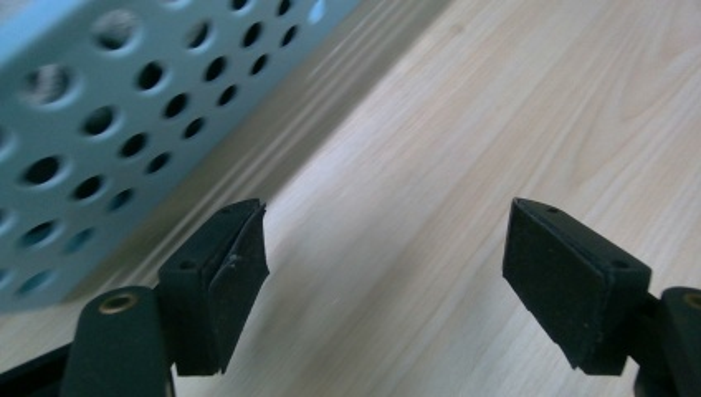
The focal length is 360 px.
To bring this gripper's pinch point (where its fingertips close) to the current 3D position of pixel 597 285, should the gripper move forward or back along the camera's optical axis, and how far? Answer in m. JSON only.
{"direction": "back", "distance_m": 0.048}

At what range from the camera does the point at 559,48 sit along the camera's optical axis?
0.530 feet

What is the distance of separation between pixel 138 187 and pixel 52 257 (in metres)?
0.028

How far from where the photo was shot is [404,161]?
5.58 inches

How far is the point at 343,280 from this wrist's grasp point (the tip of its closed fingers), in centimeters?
3.0

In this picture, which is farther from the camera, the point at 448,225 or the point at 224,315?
the point at 448,225

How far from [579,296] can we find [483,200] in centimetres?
7.4

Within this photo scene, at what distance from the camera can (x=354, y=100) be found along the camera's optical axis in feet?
0.476

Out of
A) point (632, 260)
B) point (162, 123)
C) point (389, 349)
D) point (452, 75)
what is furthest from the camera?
point (452, 75)

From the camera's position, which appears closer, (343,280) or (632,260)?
(632,260)

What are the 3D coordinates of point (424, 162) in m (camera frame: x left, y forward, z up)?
(-0.029, 0.142, 0.014)

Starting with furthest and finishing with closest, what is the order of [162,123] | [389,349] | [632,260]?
[389,349] > [162,123] > [632,260]

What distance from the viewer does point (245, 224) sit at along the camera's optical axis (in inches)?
3.32

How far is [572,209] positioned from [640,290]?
0.090 metres

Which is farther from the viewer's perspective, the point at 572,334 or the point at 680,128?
the point at 680,128

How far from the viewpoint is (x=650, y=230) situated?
0.147 meters

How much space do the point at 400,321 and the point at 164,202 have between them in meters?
0.095

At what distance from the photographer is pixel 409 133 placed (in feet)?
0.474

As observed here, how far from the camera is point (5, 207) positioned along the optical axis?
7.3cm

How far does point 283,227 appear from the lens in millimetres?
131

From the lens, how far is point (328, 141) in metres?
0.140

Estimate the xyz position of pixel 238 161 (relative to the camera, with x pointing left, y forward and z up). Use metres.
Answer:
(0.042, 0.134, 0.014)

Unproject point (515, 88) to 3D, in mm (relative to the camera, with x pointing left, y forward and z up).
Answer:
(-71, 154, 48)

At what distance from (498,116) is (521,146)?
0.051ft

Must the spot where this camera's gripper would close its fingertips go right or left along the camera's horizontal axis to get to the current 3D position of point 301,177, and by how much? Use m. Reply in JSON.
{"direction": "left", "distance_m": 0.028}

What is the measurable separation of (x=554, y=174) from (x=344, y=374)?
0.374 ft

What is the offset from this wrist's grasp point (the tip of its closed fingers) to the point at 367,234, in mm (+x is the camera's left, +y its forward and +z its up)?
(3, 20, -6)
